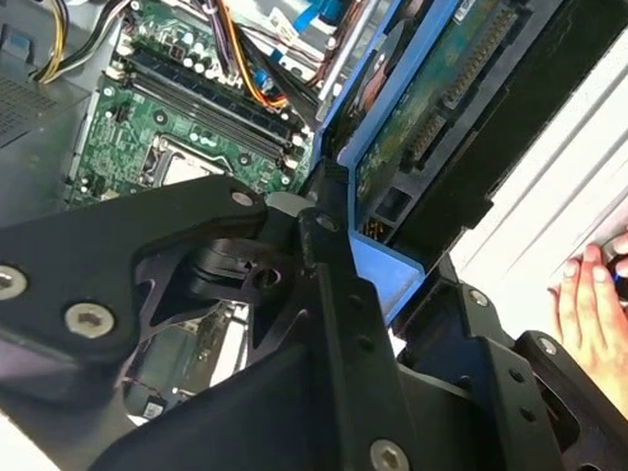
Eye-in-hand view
Operator: Say the depth of the surface at (487, 344). Measure in mm. No need to be exact.
Robot: 102
Operator: Where along the depth axis is the surface at (208, 236), counting from the camera in mm? No need to be exact.
Robot: 102
Operator: If I drew a straight line from the surface at (553, 257) to the surface at (18, 188), how long would it be in mm? No need to be exact.
Robot: 466
